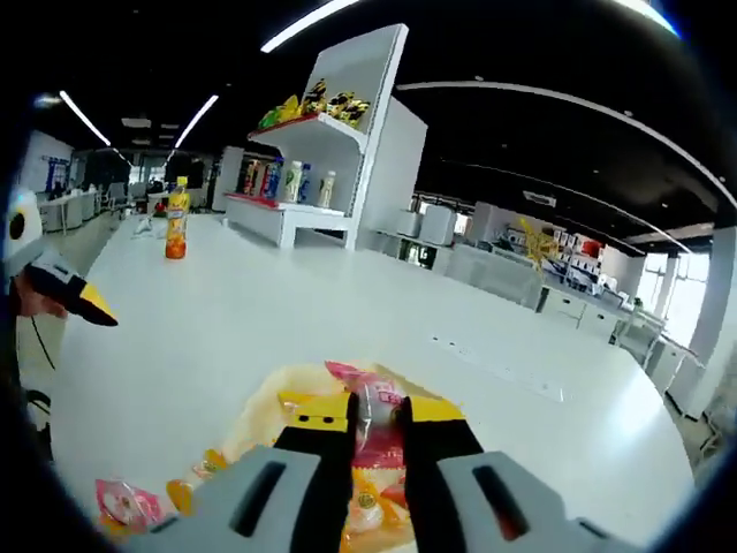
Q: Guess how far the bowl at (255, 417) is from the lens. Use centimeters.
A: 15.5
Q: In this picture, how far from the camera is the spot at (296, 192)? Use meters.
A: 0.910
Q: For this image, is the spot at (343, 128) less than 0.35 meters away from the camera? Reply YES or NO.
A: NO
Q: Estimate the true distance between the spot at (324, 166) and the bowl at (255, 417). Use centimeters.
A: 114.4
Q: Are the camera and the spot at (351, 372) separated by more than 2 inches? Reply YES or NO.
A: YES
